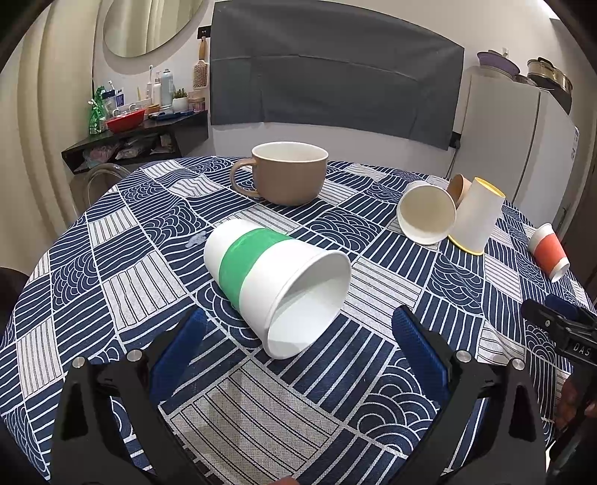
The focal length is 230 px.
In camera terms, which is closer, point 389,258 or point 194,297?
point 194,297

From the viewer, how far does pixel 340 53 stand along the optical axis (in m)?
0.691

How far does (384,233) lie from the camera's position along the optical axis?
0.271 meters

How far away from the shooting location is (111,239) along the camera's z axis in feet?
0.709

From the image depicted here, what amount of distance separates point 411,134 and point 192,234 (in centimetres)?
107.4

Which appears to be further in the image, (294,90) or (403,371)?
(294,90)

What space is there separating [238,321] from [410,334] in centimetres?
12.1

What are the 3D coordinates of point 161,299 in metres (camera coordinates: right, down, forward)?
(-0.115, 0.046, 0.164)

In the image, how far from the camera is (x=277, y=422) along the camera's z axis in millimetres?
104

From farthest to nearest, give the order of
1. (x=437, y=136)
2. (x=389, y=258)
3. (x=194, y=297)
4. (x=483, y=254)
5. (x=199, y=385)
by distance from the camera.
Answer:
(x=437, y=136) → (x=483, y=254) → (x=389, y=258) → (x=194, y=297) → (x=199, y=385)

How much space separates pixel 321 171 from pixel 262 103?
76.9 centimetres

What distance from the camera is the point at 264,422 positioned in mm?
104

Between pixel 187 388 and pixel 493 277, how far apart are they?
1.129ft

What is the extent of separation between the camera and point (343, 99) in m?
0.822

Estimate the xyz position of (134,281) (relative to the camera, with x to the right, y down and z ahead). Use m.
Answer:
(-0.153, 0.035, 0.173)

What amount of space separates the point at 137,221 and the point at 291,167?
214 mm

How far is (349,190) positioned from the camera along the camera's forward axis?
362mm

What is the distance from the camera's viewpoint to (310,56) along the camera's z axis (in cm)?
70.4

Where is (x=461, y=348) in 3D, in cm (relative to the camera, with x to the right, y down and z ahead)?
(14.0, 8.9, 14.4)

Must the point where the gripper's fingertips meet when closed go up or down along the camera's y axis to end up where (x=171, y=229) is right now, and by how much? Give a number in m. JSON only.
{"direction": "up", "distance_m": 0.052}

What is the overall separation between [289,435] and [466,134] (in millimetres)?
1342

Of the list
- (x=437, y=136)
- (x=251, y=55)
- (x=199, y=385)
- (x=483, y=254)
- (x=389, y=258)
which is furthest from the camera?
(x=437, y=136)

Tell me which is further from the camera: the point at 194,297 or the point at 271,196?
the point at 271,196

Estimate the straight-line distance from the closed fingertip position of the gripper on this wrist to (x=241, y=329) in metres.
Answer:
0.055

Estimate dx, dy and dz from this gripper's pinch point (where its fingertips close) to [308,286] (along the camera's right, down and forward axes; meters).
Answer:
(0.008, -0.004, 0.035)

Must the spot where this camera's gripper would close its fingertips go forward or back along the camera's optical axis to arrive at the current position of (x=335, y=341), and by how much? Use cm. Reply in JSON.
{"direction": "forward", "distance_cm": 2.4}

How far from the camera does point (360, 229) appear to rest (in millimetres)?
274
